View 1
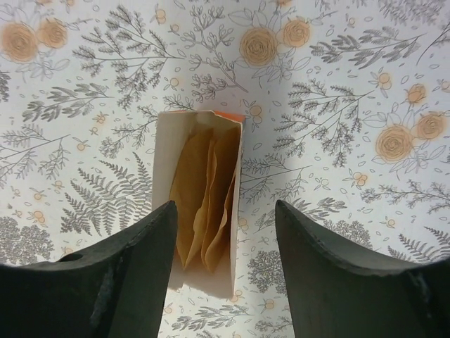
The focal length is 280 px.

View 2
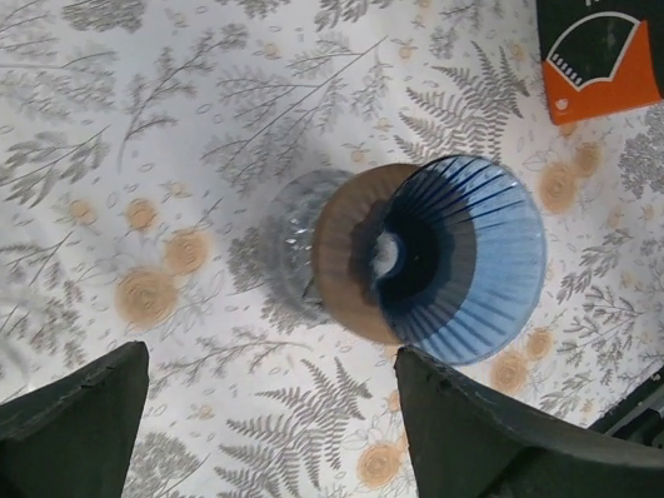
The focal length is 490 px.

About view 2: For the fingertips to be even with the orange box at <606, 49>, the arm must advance 28.9 centimetres.
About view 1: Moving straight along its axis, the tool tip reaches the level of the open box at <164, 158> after 5.9 centimetres.
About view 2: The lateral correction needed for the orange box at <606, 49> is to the right.
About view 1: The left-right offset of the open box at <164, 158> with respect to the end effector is 4.5 centimetres left.
